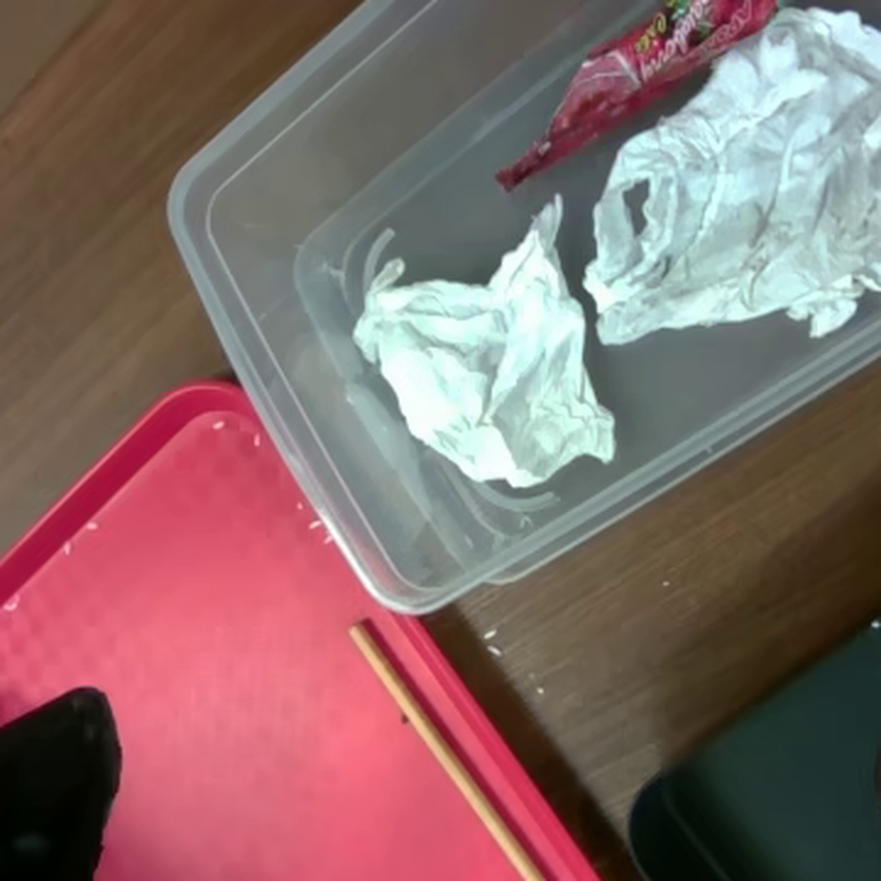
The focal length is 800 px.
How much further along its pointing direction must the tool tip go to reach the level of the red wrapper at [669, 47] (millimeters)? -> About 275 millimeters
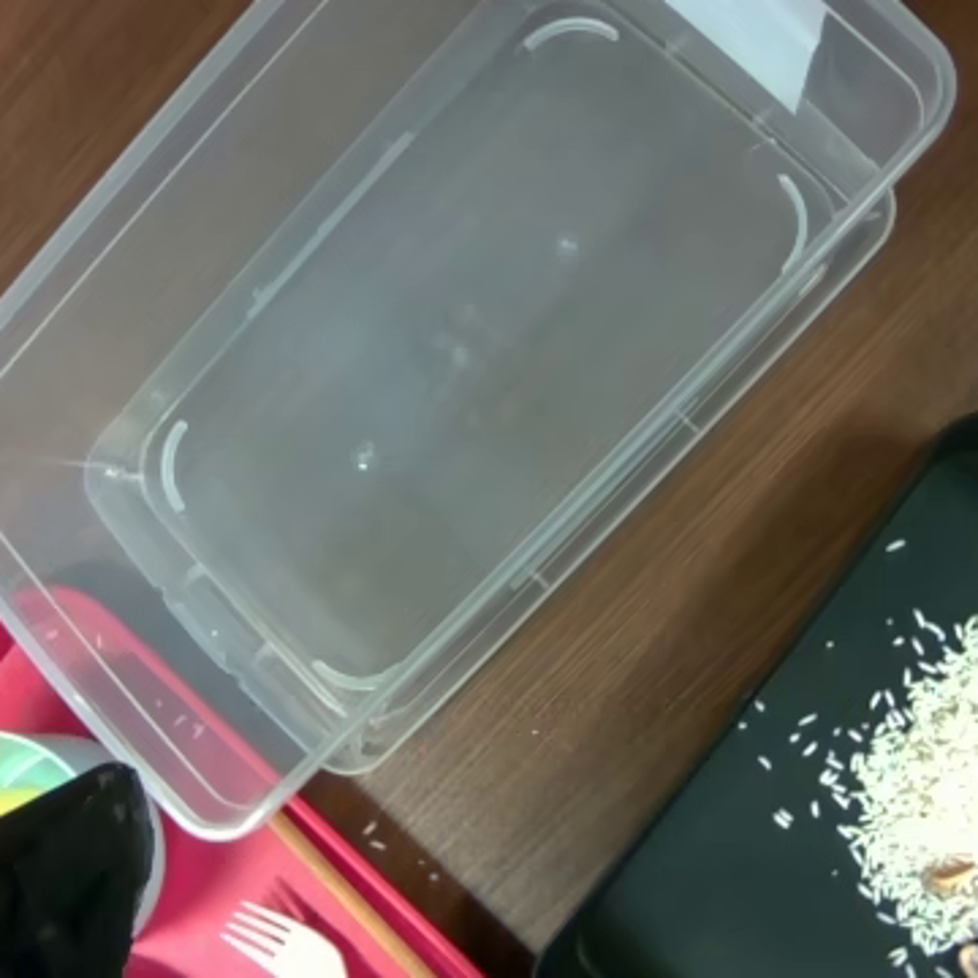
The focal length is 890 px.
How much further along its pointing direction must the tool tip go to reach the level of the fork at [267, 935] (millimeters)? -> About 178 millimeters
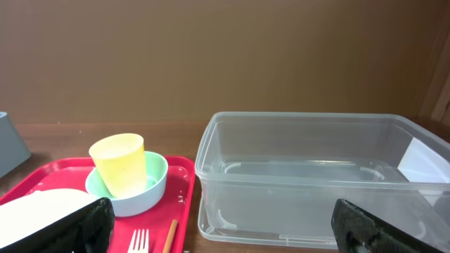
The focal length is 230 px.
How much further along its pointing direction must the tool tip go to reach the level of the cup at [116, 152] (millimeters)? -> About 212 millimeters
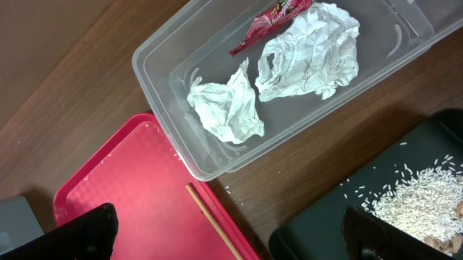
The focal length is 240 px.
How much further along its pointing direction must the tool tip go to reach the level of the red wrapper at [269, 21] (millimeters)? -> About 277 millimeters
